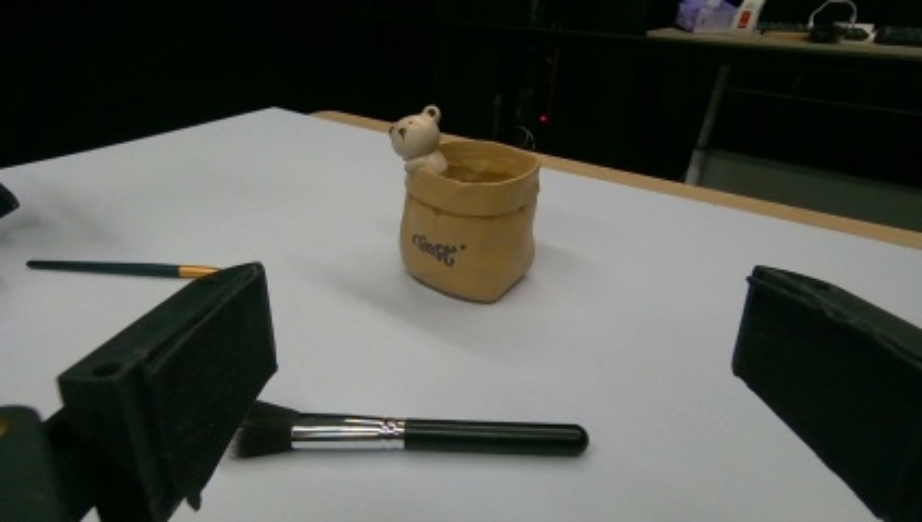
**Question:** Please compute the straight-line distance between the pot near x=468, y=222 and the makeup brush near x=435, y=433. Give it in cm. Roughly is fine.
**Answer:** 11

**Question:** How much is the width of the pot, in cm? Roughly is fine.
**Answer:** 7

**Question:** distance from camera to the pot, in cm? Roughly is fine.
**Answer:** 26

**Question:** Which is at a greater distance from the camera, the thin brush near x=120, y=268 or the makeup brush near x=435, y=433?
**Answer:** thin brush

